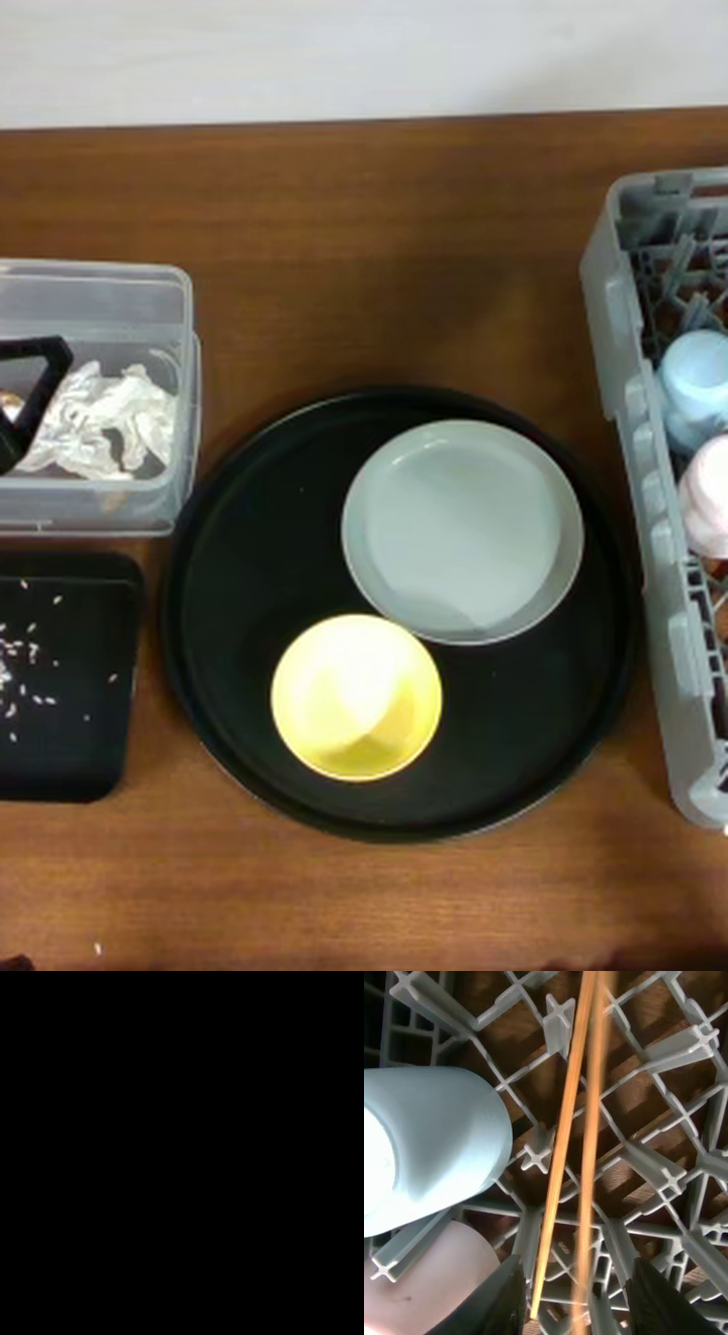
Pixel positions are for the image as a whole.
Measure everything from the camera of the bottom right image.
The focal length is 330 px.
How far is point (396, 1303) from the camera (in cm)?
13.0
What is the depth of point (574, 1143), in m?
0.207
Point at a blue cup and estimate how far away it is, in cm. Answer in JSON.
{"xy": [377, 1147], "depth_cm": 10.5}
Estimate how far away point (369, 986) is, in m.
0.168
